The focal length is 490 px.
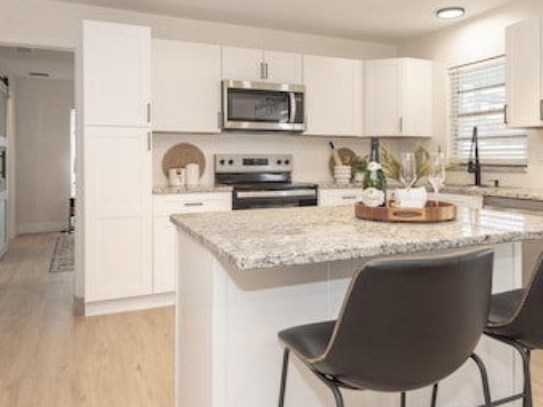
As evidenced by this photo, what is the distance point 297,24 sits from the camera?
4.51m

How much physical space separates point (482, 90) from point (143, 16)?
3.05 m

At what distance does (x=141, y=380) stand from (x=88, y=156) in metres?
1.72

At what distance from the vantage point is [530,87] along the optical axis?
3.28m

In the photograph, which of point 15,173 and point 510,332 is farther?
point 15,173

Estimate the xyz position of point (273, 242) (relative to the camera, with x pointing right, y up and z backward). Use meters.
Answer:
(0.01, -0.10, -1.35)

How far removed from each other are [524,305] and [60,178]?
785cm

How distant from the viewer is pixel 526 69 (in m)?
3.31

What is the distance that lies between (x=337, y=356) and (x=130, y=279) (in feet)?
9.72

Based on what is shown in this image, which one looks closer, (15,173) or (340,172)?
(340,172)

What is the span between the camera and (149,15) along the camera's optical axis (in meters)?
4.25

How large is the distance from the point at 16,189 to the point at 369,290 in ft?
25.7

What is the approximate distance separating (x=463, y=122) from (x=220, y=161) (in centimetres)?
231

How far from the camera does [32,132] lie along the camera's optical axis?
7.80 m

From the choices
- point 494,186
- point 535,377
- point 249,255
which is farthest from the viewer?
point 494,186

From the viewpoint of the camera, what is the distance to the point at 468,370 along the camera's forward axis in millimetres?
1833

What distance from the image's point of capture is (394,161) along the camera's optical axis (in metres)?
1.85

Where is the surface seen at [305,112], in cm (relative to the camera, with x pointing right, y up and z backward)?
(33, 85, -449)

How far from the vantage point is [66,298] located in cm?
430

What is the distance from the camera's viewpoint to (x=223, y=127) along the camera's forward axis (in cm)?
425

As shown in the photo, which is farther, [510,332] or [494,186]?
[494,186]

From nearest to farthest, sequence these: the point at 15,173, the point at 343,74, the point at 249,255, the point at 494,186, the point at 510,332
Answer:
the point at 249,255 < the point at 510,332 < the point at 494,186 < the point at 343,74 < the point at 15,173

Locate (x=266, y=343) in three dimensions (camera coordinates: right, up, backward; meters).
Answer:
(-0.01, -0.43, -1.55)
